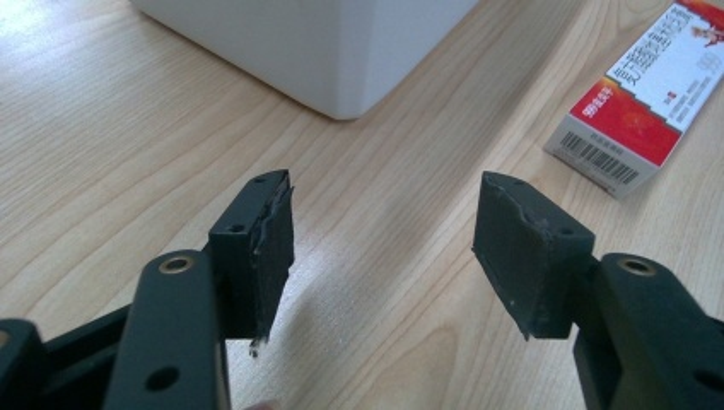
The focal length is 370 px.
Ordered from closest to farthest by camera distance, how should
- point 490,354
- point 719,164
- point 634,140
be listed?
point 490,354
point 634,140
point 719,164

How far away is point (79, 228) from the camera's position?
0.137 m

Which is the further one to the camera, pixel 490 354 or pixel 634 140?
pixel 634 140

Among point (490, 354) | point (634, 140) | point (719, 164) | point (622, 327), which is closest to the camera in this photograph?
point (622, 327)

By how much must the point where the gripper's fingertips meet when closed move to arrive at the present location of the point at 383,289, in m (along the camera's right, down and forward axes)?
(0.003, 0.035, 0.024)

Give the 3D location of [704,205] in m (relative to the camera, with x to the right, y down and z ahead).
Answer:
(0.151, 0.000, 0.163)

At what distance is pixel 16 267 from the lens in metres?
0.128

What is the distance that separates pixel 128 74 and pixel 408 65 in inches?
5.36

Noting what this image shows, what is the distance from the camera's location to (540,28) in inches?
8.71

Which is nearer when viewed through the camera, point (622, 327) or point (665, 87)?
point (622, 327)

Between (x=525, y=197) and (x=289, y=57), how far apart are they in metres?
0.105

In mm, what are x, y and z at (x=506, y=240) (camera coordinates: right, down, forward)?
(36, 9, 92)

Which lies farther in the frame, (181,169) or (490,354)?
(181,169)

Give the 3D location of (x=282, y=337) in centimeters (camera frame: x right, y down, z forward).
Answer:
(-2.6, 4.3, 12.2)

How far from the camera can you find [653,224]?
0.510 feet

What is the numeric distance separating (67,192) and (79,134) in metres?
0.030

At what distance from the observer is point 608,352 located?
68mm

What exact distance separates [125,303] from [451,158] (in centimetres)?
13.8

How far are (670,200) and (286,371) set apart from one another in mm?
175

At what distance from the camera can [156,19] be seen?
0.189 meters

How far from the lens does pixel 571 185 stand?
6.39 inches

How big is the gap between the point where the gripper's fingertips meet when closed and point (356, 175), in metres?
0.050

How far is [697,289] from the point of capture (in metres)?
0.142

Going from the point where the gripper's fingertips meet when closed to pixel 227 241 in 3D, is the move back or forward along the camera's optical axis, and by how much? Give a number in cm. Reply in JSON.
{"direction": "back", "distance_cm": 3.2}

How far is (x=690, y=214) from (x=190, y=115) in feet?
0.740

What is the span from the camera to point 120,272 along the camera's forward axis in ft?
0.425

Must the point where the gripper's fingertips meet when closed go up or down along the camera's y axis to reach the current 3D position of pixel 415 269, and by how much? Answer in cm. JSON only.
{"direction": "down", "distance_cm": 2.8}
